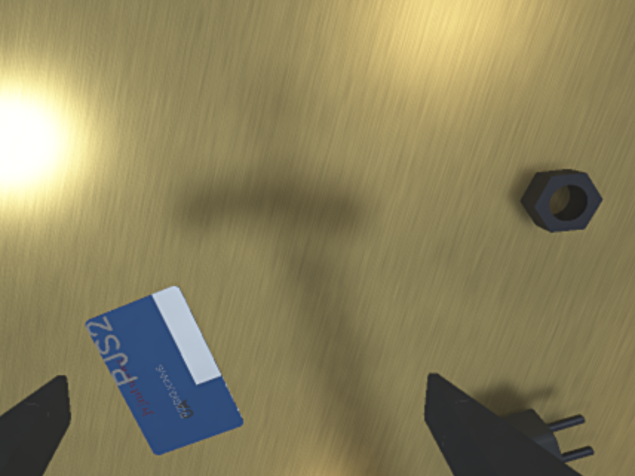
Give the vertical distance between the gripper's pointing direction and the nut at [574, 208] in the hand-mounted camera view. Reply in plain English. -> 3.7 centimeters up.
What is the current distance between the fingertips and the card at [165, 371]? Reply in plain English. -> approx 12.4 centimeters
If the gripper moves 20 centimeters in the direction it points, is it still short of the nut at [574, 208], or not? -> No.
